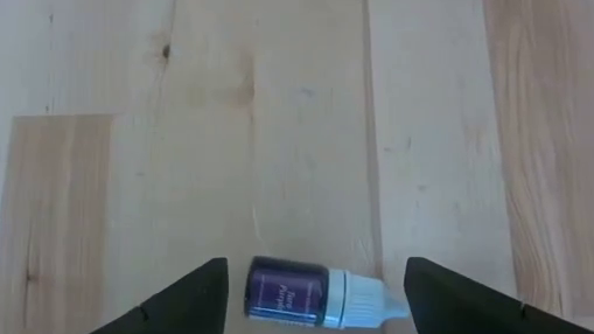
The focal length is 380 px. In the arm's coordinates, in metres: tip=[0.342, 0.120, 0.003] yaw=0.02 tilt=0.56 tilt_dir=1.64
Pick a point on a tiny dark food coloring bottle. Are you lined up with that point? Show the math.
Tiny dark food coloring bottle: at (289, 291)
Spot straight below the gripper: (317, 272)
Gap right in the image ≈ -0.008 m
Gap up in the image ≈ -0.005 m
Image right, in the arm's axes = (cos(yaw), sin(yaw)) = (cos(0.02), sin(0.02)) = (1.000, 0.020)
Image up, in the arm's axes = (-sin(yaw), cos(yaw)) = (-0.020, 1.000)
Move = gap right * image right + gap up * image up = -0.008 * (1.000, 0.020) + (-0.005) * (-0.020, 1.000) = (-0.008, -0.005) m
Goal = tip + move = (0.342, 0.120) + (-0.008, -0.005) = (0.334, 0.115) m
Length of the move = sqrt((-0.008)^2 + (-0.005)^2) = 0.009 m
Lined up (within 0.02 m)? 0.009 < 0.02, so yes
